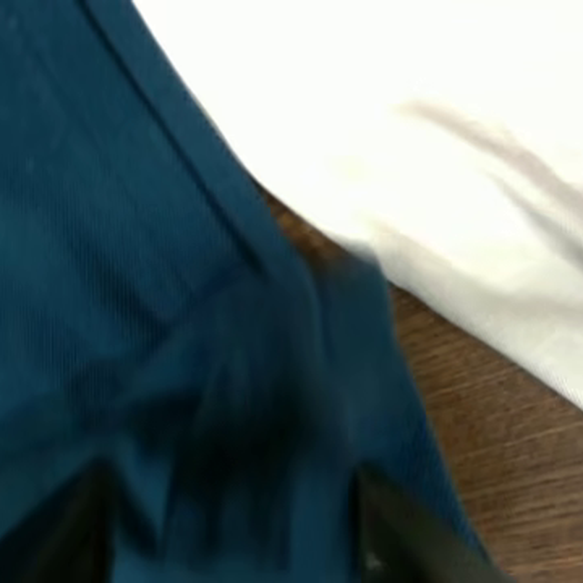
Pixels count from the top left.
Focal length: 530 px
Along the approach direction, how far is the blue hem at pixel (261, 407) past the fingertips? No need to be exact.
32 mm.
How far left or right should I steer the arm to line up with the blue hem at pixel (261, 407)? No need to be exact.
Right 5 mm.
